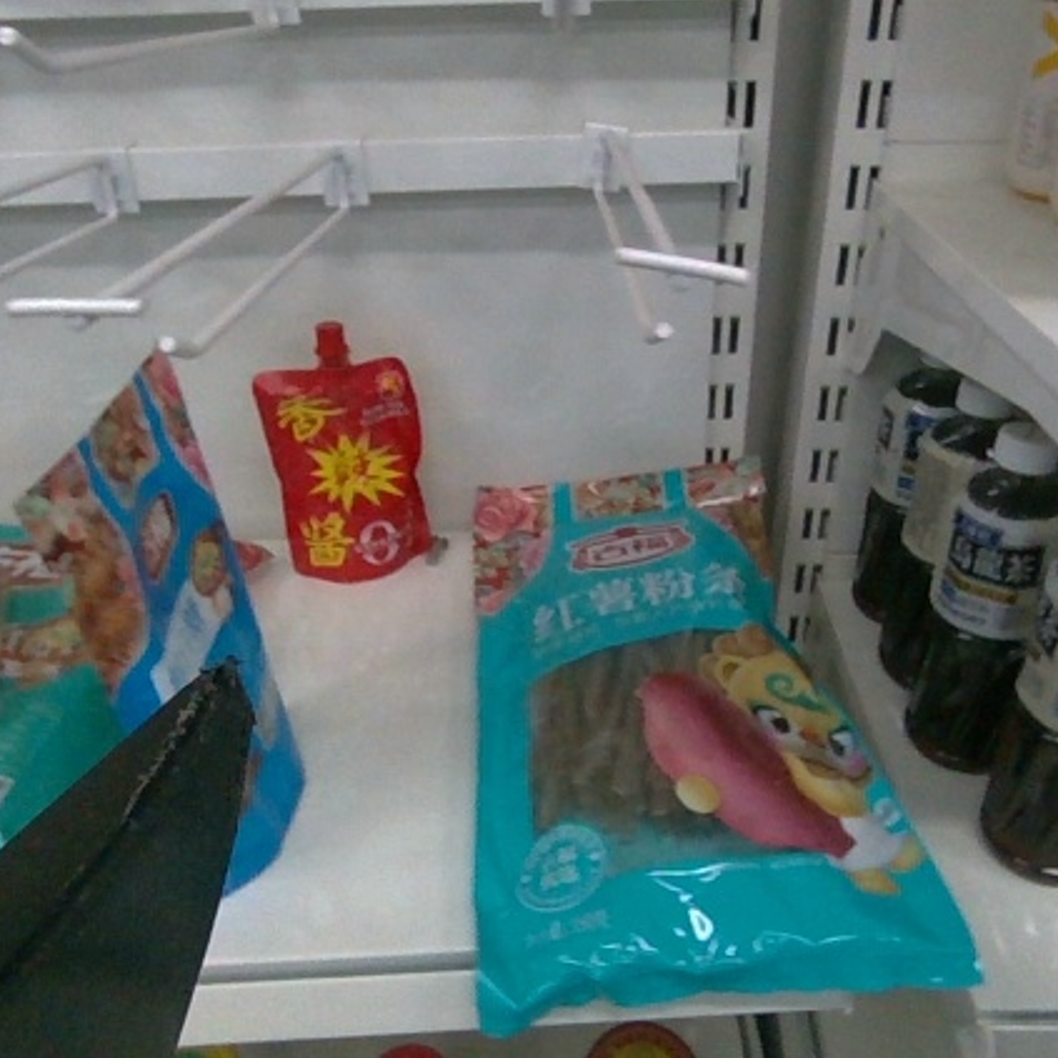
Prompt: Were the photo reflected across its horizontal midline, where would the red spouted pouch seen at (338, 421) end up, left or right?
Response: left

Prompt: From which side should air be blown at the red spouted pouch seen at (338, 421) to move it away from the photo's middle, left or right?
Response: right

